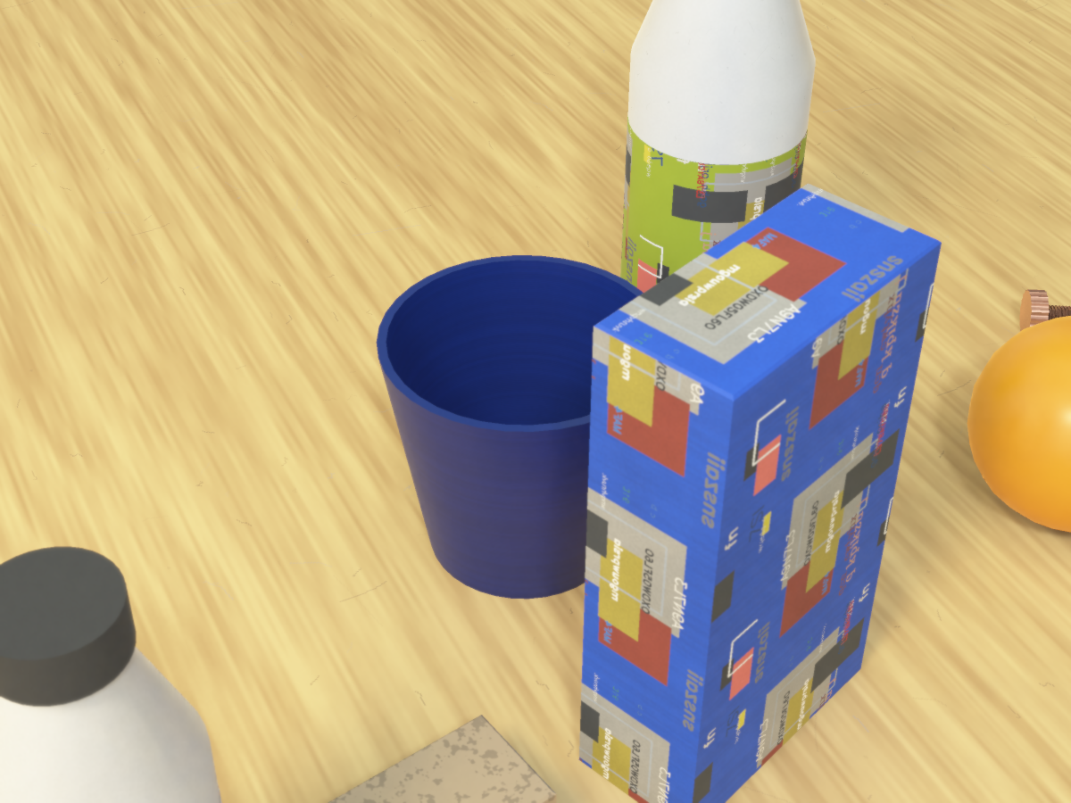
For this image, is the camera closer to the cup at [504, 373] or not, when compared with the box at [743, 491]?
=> no
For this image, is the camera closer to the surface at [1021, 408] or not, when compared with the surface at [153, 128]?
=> yes
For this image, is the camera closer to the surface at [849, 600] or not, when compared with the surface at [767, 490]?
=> no
